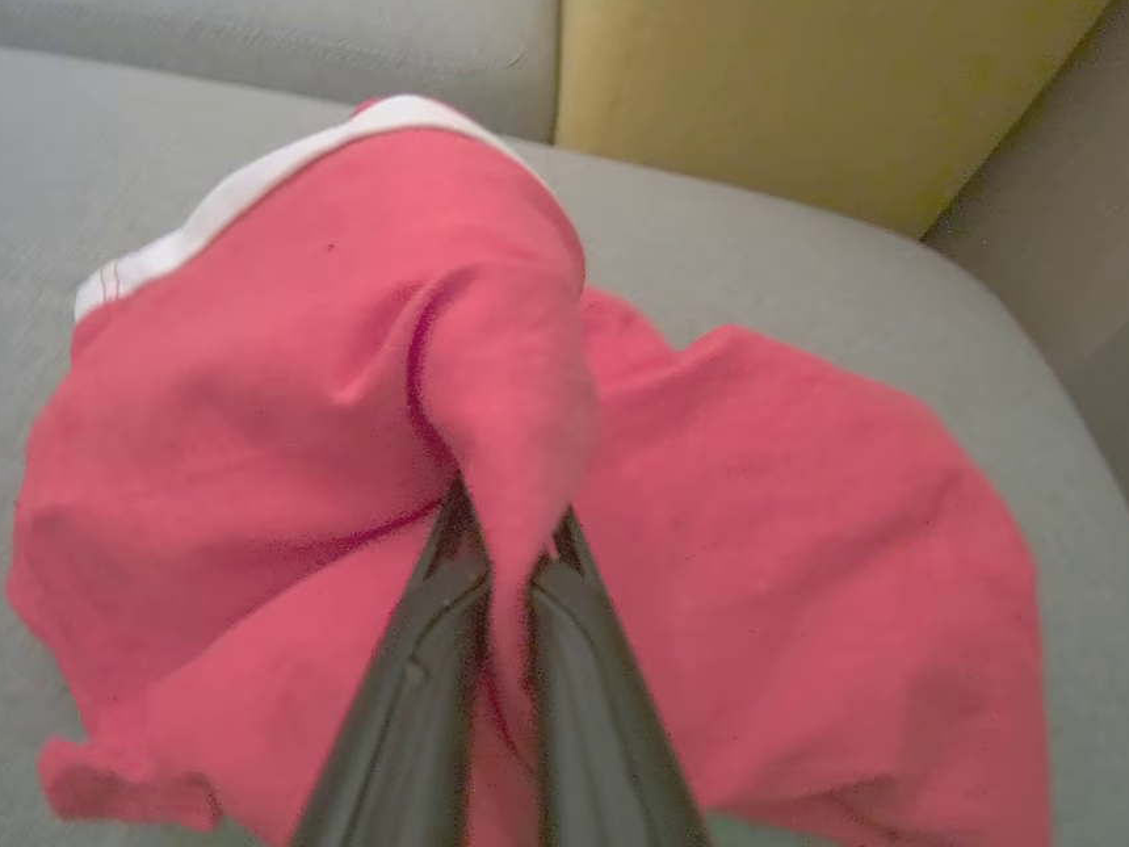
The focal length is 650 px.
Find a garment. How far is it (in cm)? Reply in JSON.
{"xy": [353, 343], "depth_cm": 10.0}
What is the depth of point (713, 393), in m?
0.223
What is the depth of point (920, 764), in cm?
17.2
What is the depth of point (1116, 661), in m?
0.230
